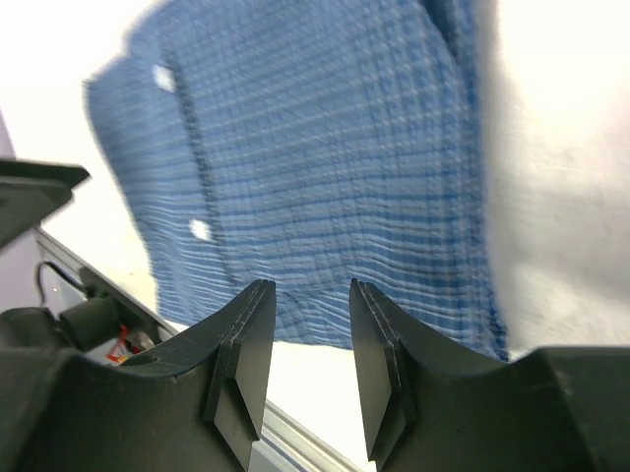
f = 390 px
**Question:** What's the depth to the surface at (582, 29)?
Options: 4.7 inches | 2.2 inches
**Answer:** 4.7 inches

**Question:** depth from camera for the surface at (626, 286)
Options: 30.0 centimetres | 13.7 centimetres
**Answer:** 13.7 centimetres

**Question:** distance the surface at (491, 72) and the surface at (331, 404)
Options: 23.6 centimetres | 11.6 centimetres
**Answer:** 23.6 centimetres

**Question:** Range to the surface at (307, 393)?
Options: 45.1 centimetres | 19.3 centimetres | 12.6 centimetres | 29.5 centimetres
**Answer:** 29.5 centimetres

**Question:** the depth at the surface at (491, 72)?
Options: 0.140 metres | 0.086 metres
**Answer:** 0.140 metres

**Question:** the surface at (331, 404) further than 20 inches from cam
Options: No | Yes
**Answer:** No

